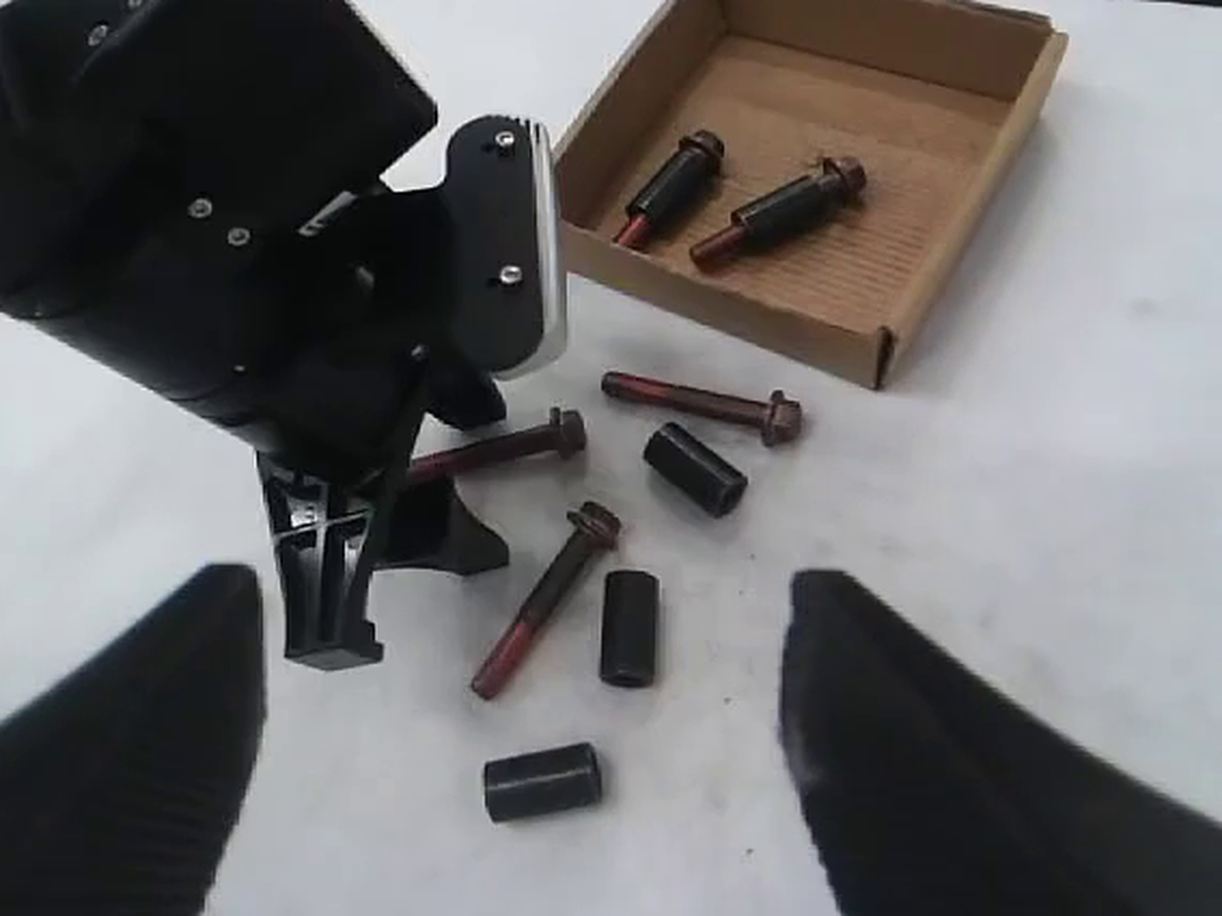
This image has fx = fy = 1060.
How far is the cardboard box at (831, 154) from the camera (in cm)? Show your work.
Physical size ~ 15.6 cm
Edge pixels: (615, 72), (983, 213)
Size in pixels = sqrt((983 - 615)**2 + (213 - 72)**2) = 394 px
Depth = focal length * physical size / size in pixels = 1060 * 15.6 / 394 = 42.0 cm
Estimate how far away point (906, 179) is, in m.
0.422
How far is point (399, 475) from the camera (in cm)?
28.6
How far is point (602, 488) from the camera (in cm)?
37.9
